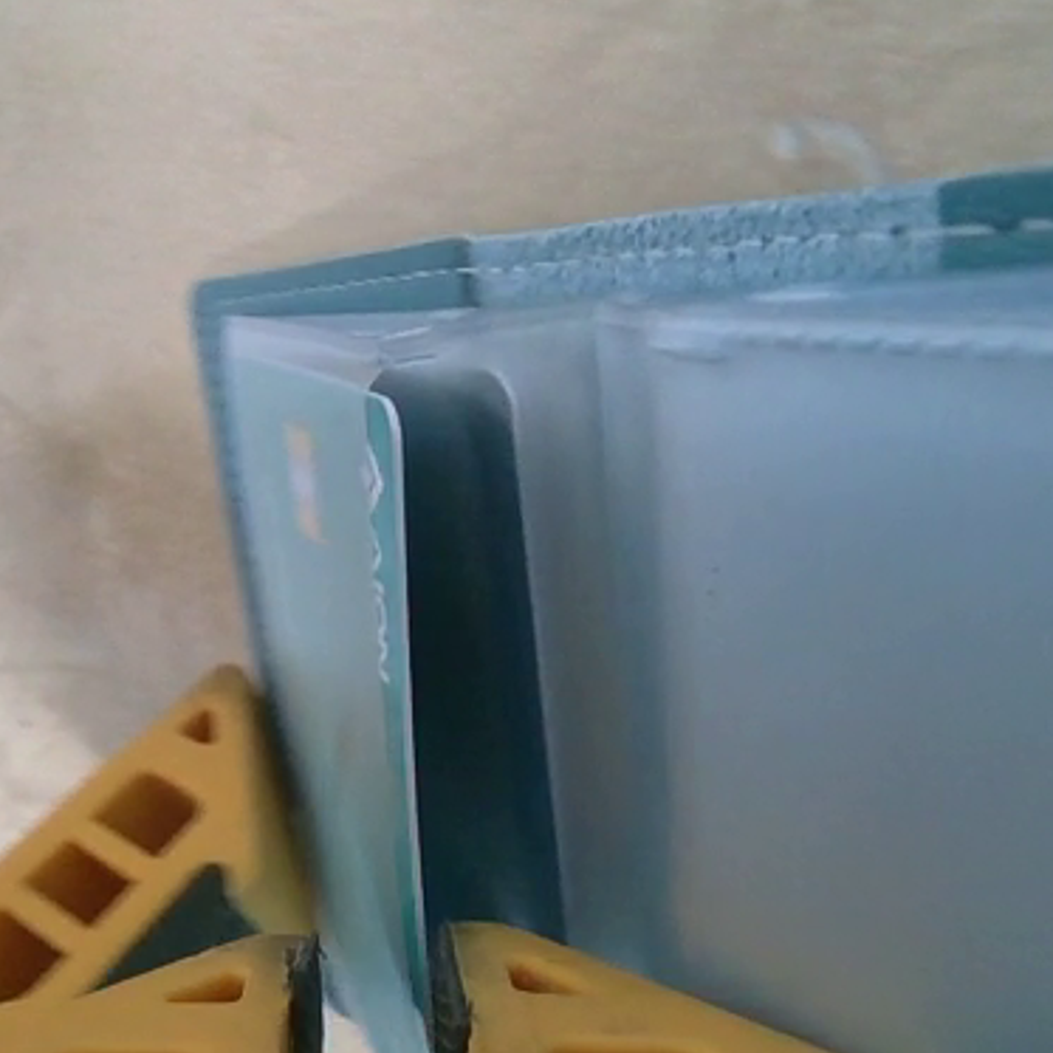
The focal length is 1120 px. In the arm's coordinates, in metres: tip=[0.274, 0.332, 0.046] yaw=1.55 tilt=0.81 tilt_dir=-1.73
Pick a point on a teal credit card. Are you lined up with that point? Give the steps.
Teal credit card: pixel (317, 441)
Where the gripper would land if lowered vertically: (530, 880)
Error right in the picture ≈ -0.026 m
Error up in the picture ≈ 0.039 m
Picture right, in the arm's axes = (cos(yaw), sin(yaw)) = (cos(1.55), sin(1.55)) = (0.021, 1.000)
Picture up, in the arm's axes = (-sin(yaw), cos(yaw)) = (-1.000, 0.021)
Move = error right * picture right + error up * picture up = -0.026 * (0.021, 1.000) + 0.039 * (-1.000, 0.021) = (-0.040, -0.025) m
Target = tip + move = (0.274, 0.332) + (-0.040, -0.025) = (0.234, 0.307) m
Length of the move = sqrt((-0.040)^2 + (-0.025)^2) = 0.047 m
Lined up (within 0.02 m)? 0.047 >= 0.02, so no
